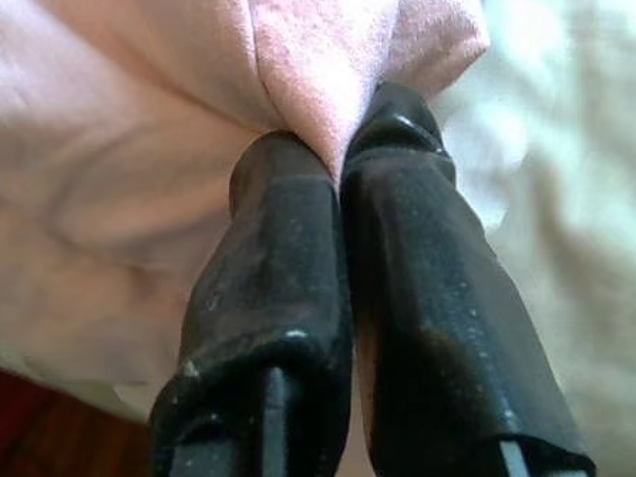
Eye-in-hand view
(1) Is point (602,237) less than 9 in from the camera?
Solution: Yes
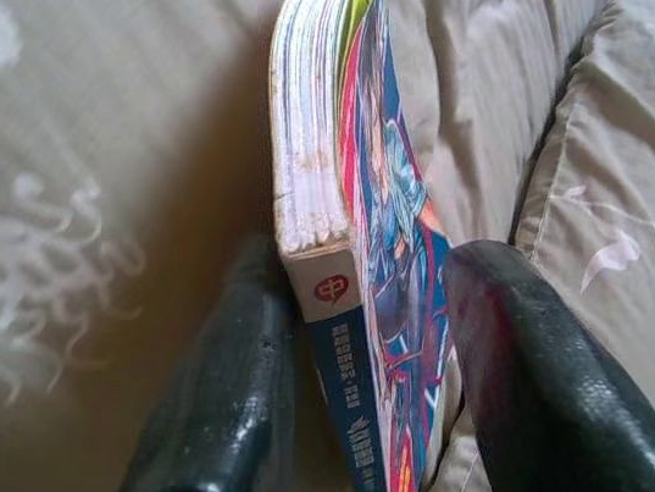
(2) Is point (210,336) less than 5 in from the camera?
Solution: Yes
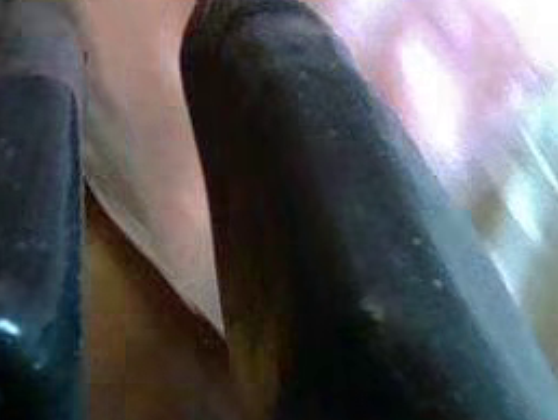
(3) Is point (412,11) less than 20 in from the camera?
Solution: Yes
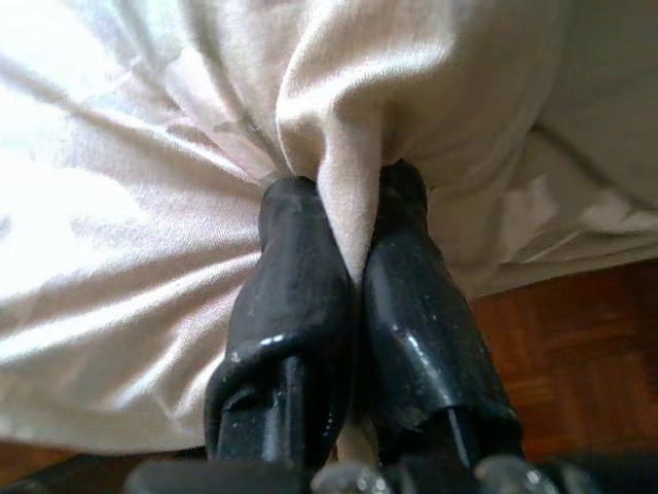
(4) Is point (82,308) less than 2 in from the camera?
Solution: No
